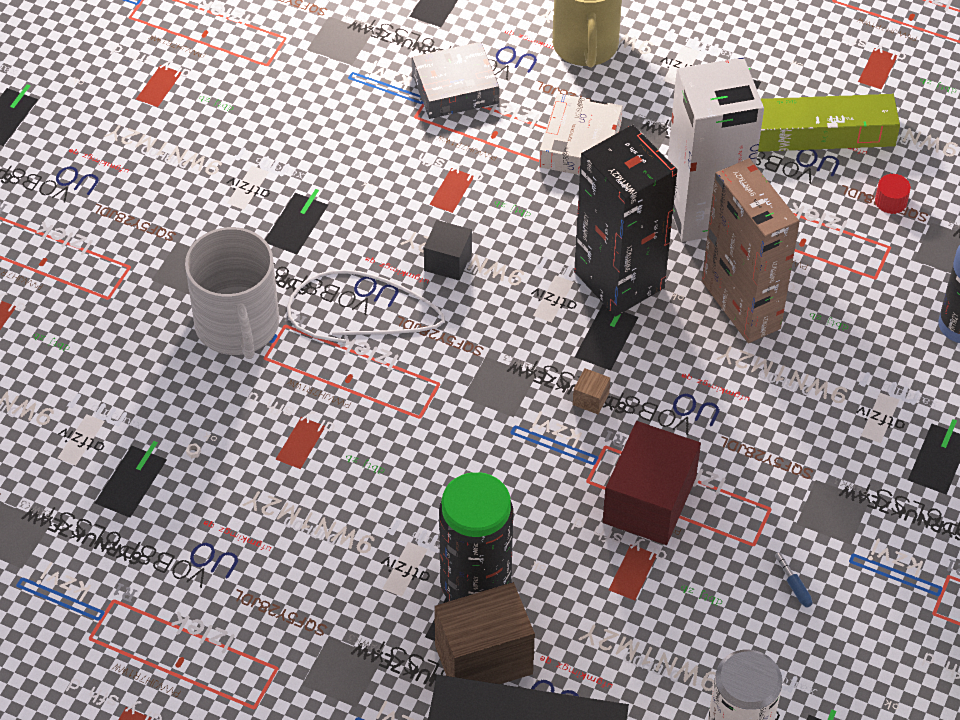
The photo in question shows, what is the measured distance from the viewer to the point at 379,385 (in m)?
2.531

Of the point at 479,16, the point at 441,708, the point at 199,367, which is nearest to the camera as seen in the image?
the point at 441,708

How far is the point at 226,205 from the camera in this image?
2.668 metres

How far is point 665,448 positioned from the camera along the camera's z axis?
2.408 m

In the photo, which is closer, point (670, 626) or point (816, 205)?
point (670, 626)

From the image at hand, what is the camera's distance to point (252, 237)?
2521 millimetres

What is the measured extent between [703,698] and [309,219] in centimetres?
70.1

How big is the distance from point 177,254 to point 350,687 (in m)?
0.557

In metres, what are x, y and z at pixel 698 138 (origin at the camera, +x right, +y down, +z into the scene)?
(0.223, -0.226, 2.504)

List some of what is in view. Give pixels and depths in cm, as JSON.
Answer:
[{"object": "box", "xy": [749, 250], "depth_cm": 246.4}]

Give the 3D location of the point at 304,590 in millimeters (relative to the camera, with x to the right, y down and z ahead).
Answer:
(-171, 224, 2389)

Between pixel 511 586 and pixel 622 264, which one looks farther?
pixel 622 264

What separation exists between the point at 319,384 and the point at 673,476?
391mm

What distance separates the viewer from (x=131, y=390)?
99.44 inches

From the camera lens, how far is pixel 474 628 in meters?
2.275

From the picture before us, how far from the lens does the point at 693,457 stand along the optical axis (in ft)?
7.882

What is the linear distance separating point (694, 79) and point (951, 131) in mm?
381

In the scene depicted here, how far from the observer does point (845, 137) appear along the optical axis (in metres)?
2.703
